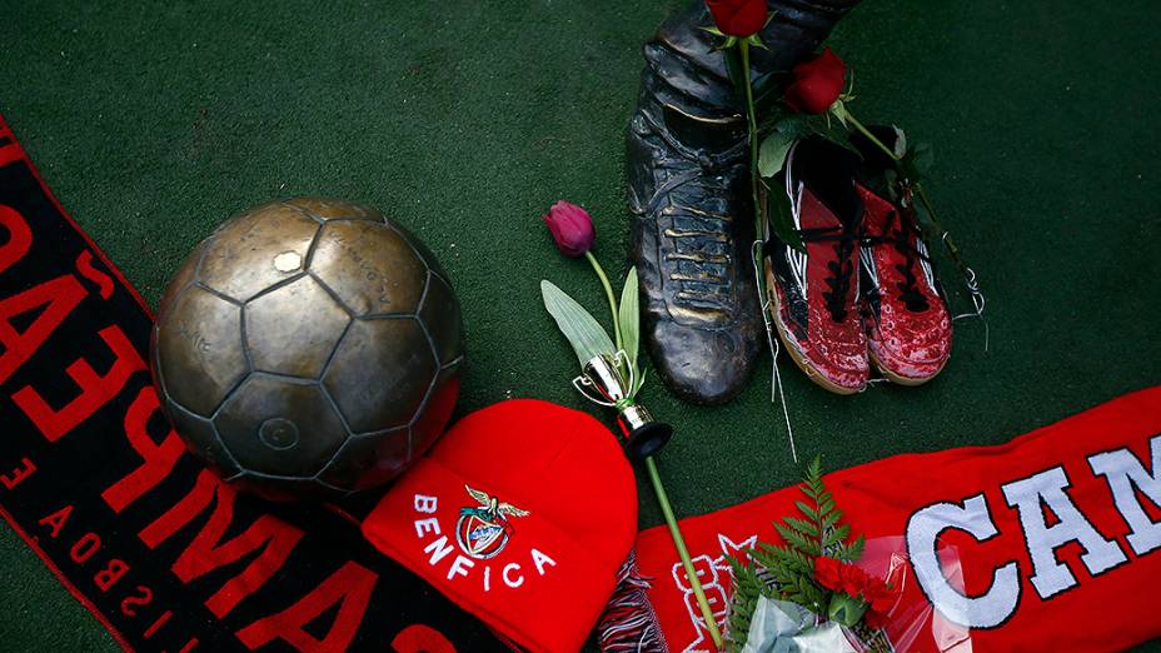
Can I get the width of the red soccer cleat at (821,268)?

8.7 cm.

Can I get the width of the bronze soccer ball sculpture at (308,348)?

23.3 cm.

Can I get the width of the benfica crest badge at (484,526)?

5.3 cm.

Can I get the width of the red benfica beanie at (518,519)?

21.5 cm.

